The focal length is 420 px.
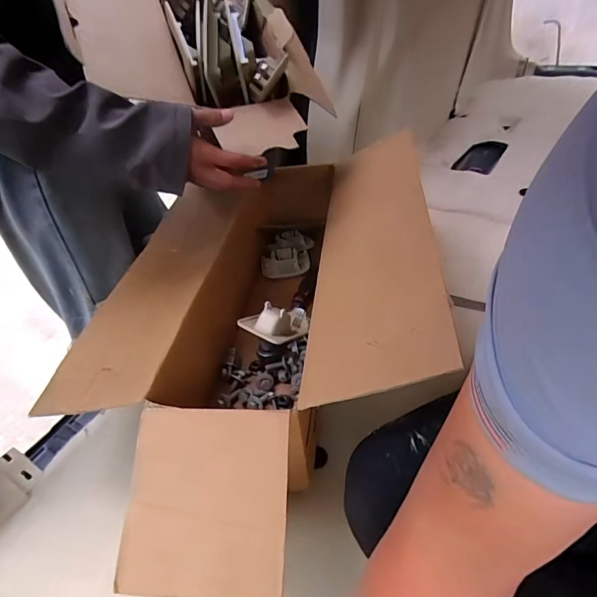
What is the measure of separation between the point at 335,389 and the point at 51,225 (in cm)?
54.0

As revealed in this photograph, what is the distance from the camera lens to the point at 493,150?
1235mm

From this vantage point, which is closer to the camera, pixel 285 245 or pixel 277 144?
pixel 277 144

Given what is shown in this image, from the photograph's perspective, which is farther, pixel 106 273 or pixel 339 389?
pixel 106 273

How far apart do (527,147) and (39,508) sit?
1.31 metres

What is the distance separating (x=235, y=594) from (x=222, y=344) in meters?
0.38

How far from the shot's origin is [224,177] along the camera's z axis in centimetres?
55.7

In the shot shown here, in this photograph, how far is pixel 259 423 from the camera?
0.41 meters

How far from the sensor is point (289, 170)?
90.1cm

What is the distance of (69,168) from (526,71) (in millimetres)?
1772

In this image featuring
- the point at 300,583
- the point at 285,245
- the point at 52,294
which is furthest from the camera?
the point at 285,245

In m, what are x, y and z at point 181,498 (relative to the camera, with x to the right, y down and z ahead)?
(-0.111, 0.191, 0.398)

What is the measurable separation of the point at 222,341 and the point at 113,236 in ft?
0.90

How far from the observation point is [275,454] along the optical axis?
403mm

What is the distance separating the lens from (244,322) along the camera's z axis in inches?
22.62

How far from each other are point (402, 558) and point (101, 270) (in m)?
0.67

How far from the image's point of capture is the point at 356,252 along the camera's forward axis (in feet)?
1.88

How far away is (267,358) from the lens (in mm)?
666

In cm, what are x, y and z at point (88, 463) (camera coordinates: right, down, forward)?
(-28.2, 22.2, 56.2)

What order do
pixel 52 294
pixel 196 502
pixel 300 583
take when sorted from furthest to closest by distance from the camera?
pixel 52 294 → pixel 300 583 → pixel 196 502

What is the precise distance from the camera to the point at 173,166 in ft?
1.74

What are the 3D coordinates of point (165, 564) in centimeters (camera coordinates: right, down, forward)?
(-11.9, 23.9, 37.4)

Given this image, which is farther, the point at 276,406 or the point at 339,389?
the point at 276,406
